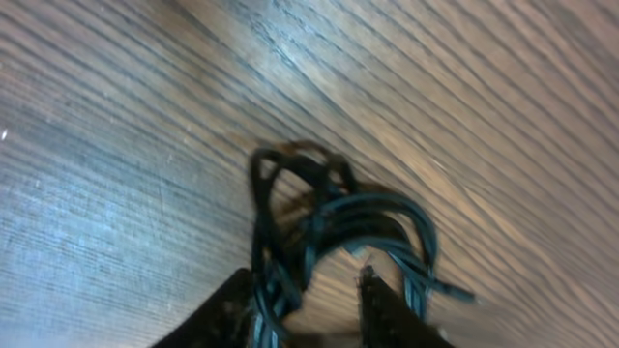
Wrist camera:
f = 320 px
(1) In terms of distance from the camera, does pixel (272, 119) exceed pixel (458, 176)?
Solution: No.
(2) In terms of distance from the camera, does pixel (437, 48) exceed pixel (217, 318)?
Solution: Yes.
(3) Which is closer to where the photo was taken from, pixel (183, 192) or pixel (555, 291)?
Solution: pixel (183, 192)
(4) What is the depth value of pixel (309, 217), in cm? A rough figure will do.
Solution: 15
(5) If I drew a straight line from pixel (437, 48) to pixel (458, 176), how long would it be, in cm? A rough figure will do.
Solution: 7
